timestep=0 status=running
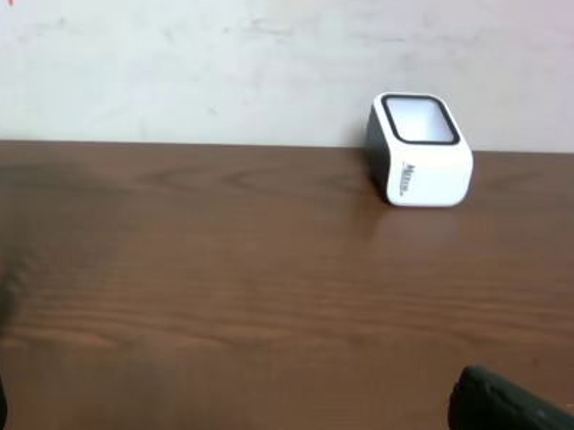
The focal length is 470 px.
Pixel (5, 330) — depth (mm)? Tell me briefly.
Close to 292 millimetres.
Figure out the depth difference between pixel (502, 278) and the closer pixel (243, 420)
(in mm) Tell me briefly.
Just about 153 millimetres.
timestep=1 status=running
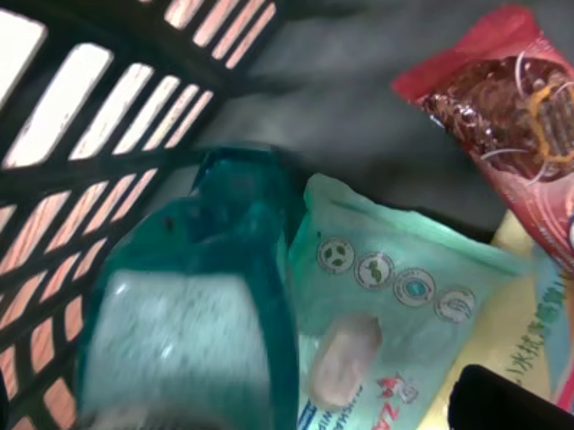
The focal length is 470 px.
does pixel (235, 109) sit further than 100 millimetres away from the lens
yep
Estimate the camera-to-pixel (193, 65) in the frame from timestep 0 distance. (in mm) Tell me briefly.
Approximately 543 millimetres.
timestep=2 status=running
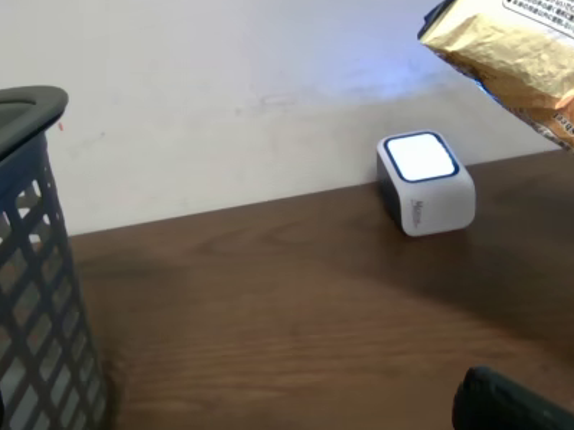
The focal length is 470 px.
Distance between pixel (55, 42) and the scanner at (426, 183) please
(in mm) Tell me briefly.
~484 millimetres
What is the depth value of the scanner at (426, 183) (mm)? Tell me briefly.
Somewhere near 568 millimetres.
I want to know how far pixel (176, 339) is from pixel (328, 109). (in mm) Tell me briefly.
They're about 371 millimetres apart.
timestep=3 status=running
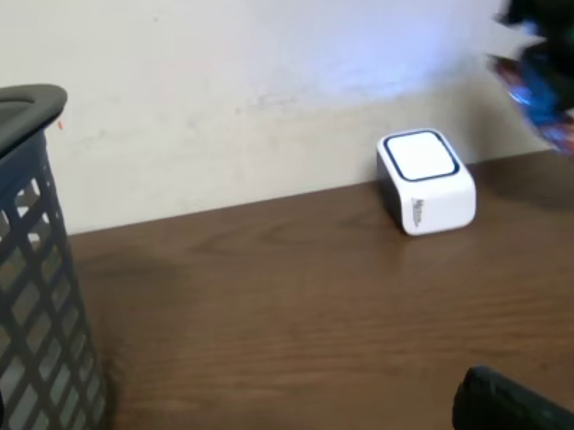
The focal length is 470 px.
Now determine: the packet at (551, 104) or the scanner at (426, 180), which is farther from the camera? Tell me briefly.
The scanner is further.
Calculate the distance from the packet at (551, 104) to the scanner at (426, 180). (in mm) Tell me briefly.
My estimate is 148 millimetres.
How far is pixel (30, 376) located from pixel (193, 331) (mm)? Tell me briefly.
Roughly 237 millimetres in a straight line.
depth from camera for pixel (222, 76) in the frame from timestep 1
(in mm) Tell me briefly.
Roughly 158 millimetres from the viewpoint.
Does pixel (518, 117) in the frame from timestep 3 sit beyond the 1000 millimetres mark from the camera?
nope
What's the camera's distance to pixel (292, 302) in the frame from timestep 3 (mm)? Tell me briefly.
Somewhere near 501 millimetres.
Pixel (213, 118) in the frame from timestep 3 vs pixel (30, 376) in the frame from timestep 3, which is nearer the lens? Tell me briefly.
That would be pixel (30, 376) in the frame from timestep 3.
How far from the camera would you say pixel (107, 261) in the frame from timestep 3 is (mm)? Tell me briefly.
The camera is 604 millimetres from pixel (107, 261) in the frame from timestep 3.
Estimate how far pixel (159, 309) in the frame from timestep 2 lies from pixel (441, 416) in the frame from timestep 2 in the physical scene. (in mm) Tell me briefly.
Roughly 300 millimetres.
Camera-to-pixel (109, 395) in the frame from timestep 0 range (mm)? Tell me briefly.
Pixel (109, 395) in the frame from timestep 0 sits about 263 millimetres away.
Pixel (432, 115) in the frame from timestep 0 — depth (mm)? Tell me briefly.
Looks like 527 millimetres.
